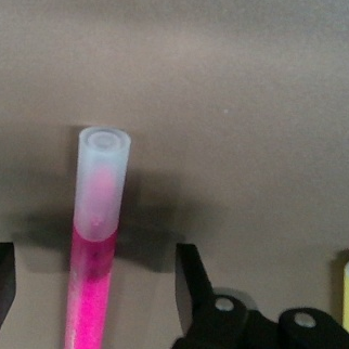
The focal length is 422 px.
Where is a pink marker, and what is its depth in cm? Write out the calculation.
Location: (92, 273)
Opposite edges: (71, 251), (114, 255)
Size in pixels = sqrt((114 - 71)**2 + (255 - 251)**2) = 43 px
Actual size ~ 1.5 cm
Distance = focal length * actual size / size in pixels = 422 * 1.5 / 43 = 14.7 cm
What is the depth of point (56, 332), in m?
0.178
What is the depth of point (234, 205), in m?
0.137
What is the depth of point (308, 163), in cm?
12.6
